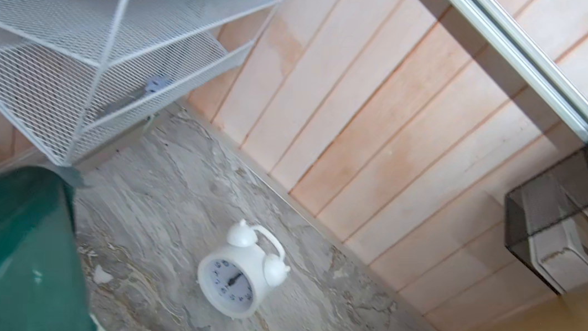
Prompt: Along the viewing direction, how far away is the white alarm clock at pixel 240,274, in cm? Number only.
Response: 43.2

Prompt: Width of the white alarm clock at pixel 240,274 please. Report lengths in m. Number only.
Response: 0.074

